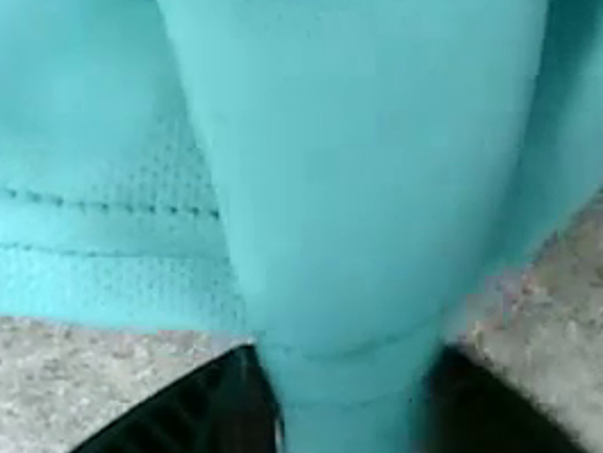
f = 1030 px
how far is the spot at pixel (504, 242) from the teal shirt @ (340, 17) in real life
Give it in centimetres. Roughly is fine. 4 centimetres
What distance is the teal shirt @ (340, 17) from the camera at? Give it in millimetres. 106 millimetres
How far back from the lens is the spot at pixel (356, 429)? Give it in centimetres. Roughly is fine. 13 centimetres
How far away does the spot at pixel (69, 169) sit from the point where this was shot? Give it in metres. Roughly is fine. 0.12 metres
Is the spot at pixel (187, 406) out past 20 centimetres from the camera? no
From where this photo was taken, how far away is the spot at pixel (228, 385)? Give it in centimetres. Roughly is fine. 12 centimetres
